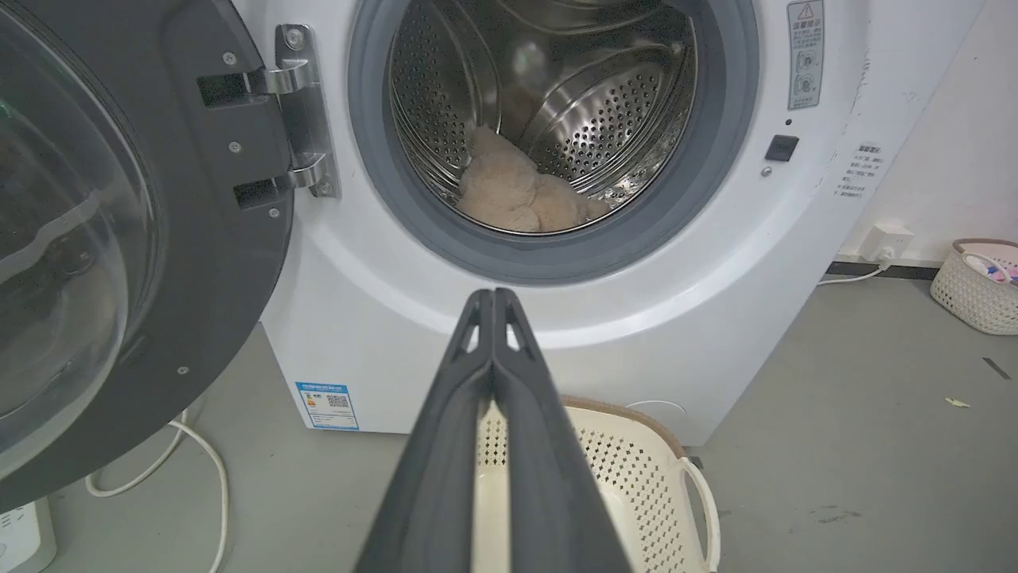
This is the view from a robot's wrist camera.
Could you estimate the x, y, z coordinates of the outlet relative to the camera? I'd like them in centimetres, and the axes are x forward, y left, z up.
[94.7, -100.1, 10.4]
